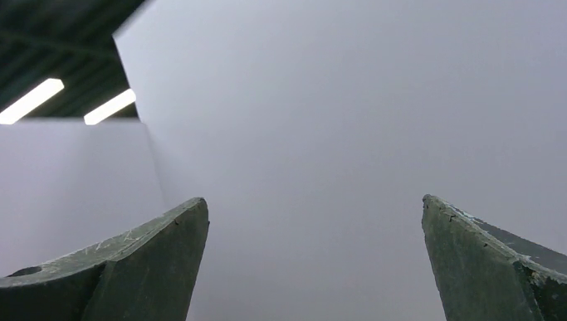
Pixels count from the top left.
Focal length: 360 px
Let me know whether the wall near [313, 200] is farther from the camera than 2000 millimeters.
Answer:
No.
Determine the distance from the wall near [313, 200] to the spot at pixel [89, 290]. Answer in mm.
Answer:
~725 millimeters.
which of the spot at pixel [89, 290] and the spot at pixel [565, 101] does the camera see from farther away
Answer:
The spot at pixel [565, 101].
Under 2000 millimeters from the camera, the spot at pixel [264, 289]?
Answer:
Yes.
